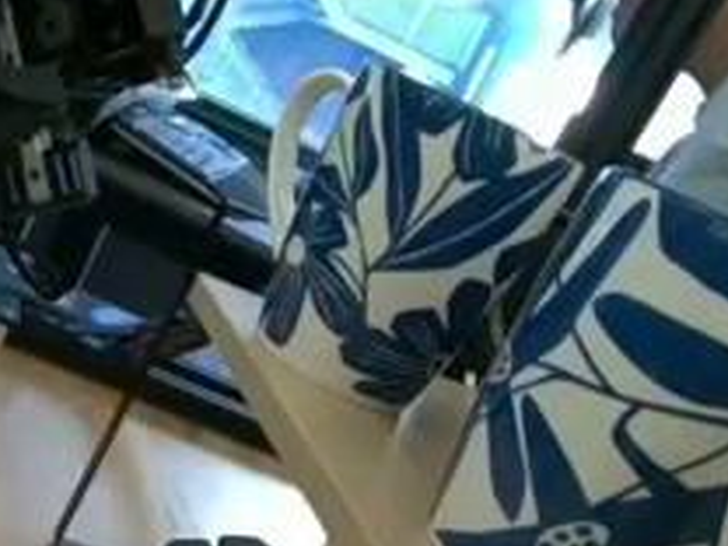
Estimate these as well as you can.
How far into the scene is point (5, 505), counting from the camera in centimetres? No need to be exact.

Approximately 53 cm.

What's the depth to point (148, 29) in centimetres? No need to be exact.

Roughly 59 cm.

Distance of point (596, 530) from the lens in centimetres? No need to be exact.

It's about 29 cm away.

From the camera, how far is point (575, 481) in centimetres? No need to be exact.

Its depth is about 29 cm.

